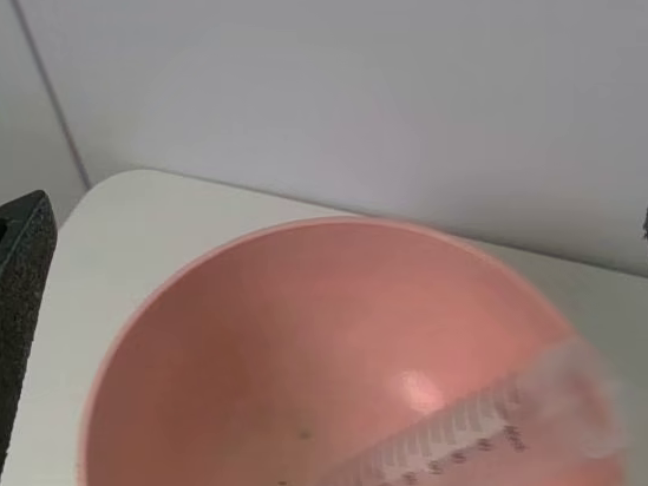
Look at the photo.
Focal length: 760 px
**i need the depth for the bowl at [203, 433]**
roughly 0.265 m

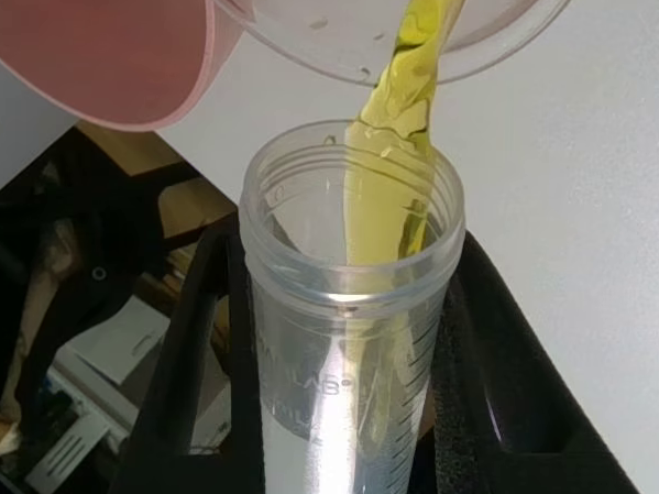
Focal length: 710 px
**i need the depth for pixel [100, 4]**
roughly 0.260 m

